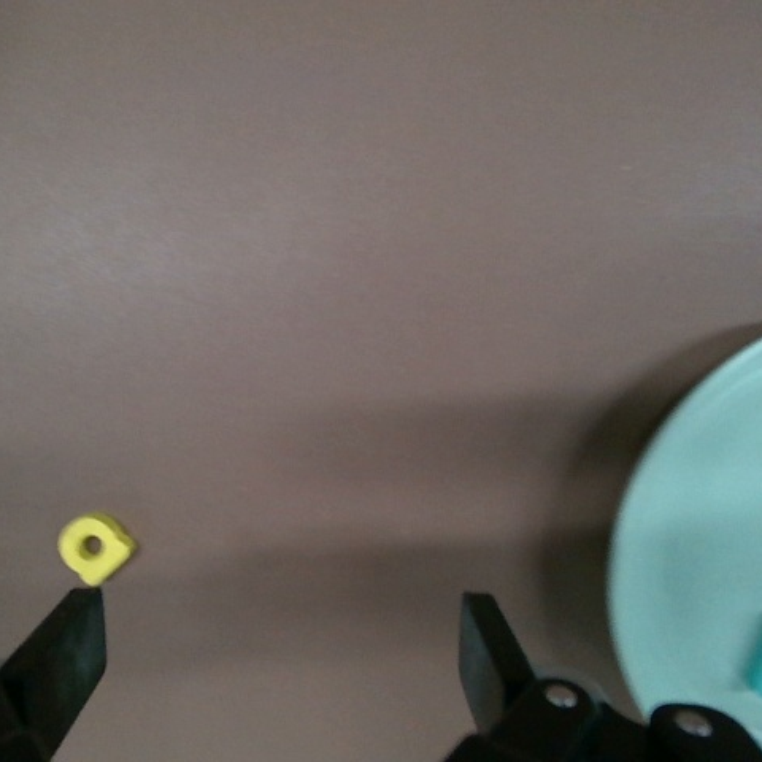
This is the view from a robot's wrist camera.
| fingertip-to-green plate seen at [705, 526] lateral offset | 158 mm right |
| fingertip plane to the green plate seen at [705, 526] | 70 mm |
